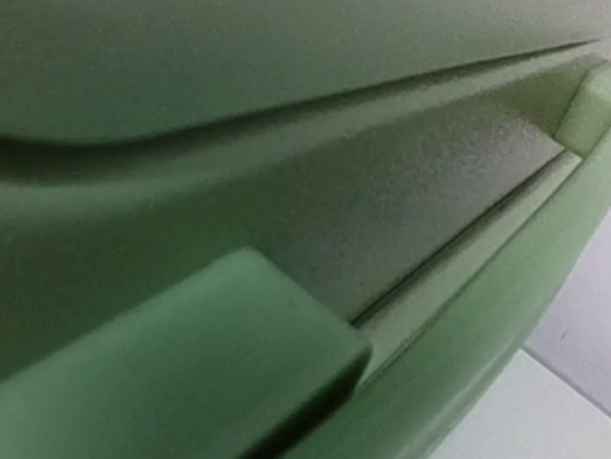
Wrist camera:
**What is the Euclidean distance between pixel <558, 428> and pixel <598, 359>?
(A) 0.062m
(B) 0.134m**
(A)

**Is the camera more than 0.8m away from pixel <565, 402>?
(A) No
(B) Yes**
(A)

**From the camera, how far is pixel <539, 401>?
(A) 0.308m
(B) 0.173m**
(A)

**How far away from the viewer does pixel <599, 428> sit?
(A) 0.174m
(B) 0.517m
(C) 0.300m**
(C)

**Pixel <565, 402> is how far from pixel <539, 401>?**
0.019m.

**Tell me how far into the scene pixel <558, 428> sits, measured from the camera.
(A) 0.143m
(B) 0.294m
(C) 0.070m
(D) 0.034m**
(B)

